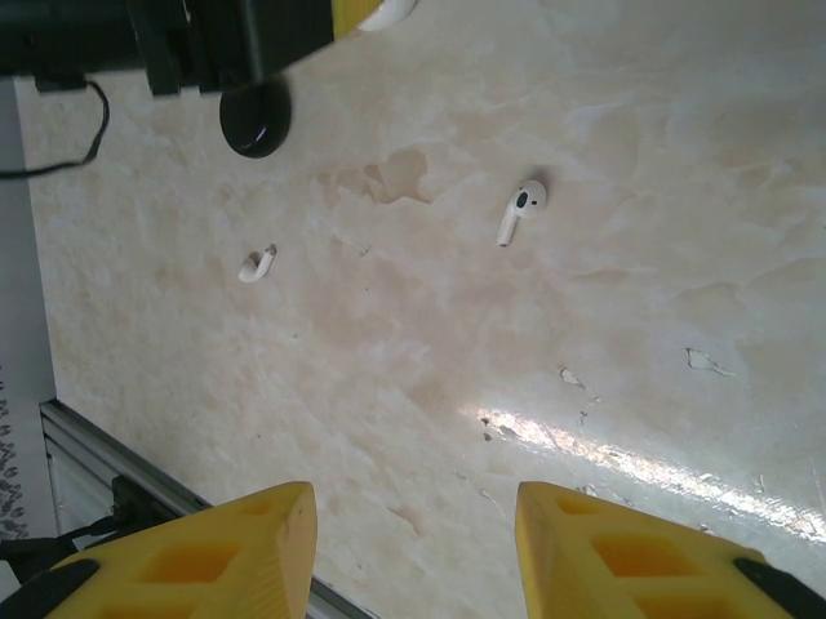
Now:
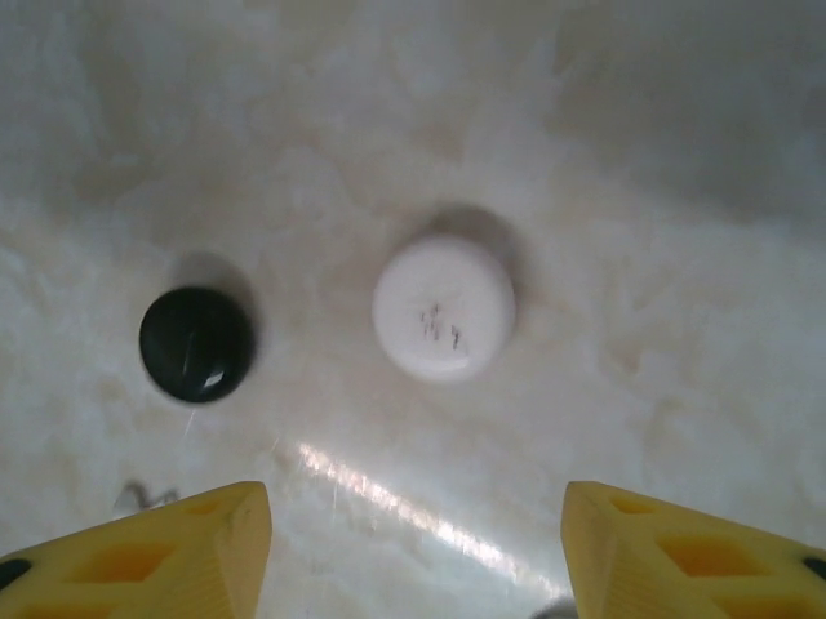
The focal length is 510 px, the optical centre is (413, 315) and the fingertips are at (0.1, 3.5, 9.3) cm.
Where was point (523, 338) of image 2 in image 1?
out of view
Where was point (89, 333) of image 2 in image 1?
[208, 161]
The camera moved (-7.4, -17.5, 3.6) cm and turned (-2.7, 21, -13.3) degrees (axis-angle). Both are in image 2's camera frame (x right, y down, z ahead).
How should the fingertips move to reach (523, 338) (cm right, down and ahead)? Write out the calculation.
Same point in image 1: out of view, so can't triangulate
Depth by eye ~ 18.0 cm
Right of the camera = (x - centre x) * depth / focal length = (523 - 413) * 18.0 / 510 = 3.9 cm
Down from the camera = (y - centre y) * depth / focal length = (338 - 315) * 18.0 / 510 = 0.8 cm
From the fingertips = (right, down, depth) - fingertips = (3.9, 0.8, 18.0) - (0.1, 3.5, 9.3) = (3.8, -2.7, 8.7) cm
Between the fingers? no
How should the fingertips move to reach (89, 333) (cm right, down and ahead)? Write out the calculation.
Same point in image 1: (208, 161)
Lens distortion: small
With the camera's turn undone = (208, 161) rotated by (2.7, -21, 13.3) degrees = (-4, 12)
Shift in y = 12 - 333 = -321 px
Pixels from centre = 12 - 315 = -303 px
Depth = (focal length * move down - pixels from centre * move ahead) / shift = (510 * (-17.5) - (-303) * 3.6) / (-321) = (-8925 - (-1090.8)) / (-321) = -7834.2 / (-321) = 24.4 cm
Right of the camera ~ -15.7 cm
Down from the camera ~ 0.9 cm
From the fingertips = (right, down, depth) - fingertips = (-15.7, 0.9, 24.4) - (0.1, 3.5, 9.3) = (-15.8, -2.6, 15.1) cm
Between the fingers? no
